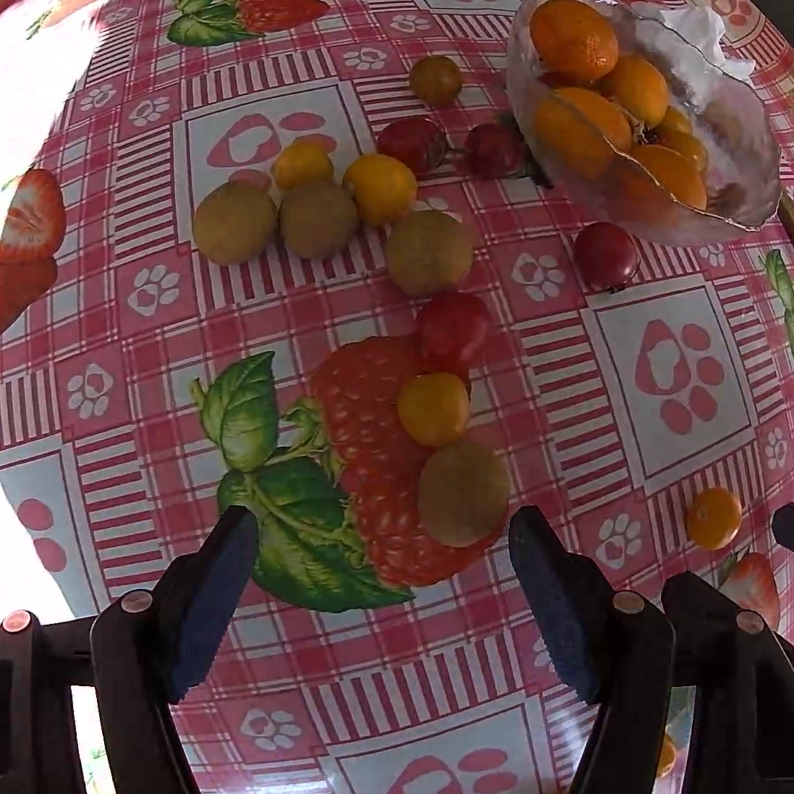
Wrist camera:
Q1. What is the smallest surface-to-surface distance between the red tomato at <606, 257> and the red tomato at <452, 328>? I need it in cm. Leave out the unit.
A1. 4

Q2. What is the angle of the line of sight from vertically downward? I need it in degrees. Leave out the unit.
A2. 11

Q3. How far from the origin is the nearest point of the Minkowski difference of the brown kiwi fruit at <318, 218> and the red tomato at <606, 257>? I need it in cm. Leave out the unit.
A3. 7

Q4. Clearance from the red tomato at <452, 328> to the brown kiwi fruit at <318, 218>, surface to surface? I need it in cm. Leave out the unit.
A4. 3

